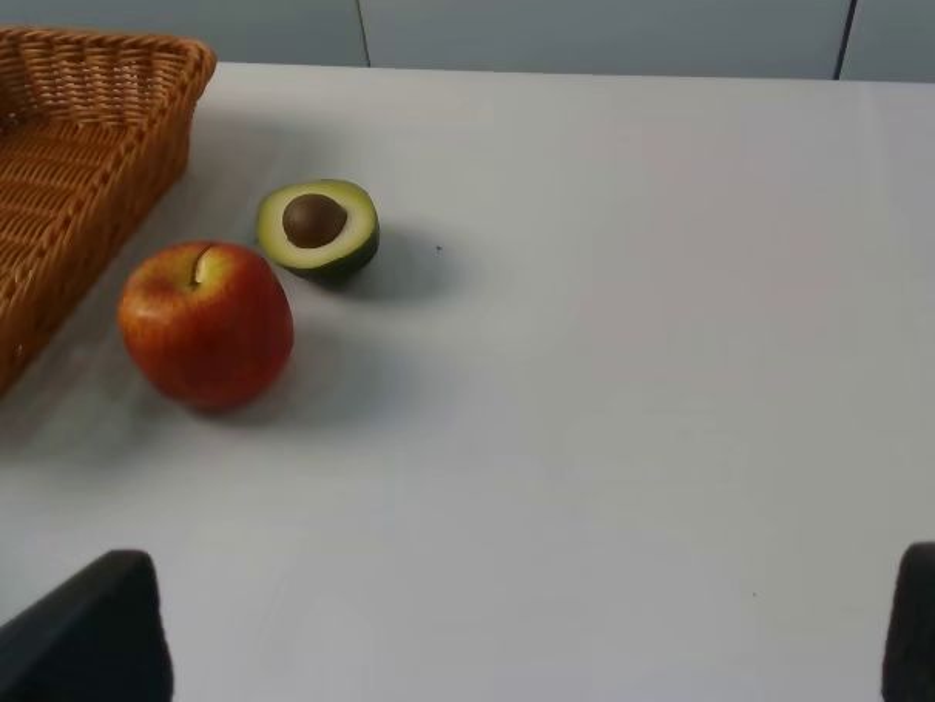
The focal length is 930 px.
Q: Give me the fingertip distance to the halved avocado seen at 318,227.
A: approximately 40.1 cm
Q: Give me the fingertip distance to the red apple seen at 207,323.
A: approximately 33.8 cm
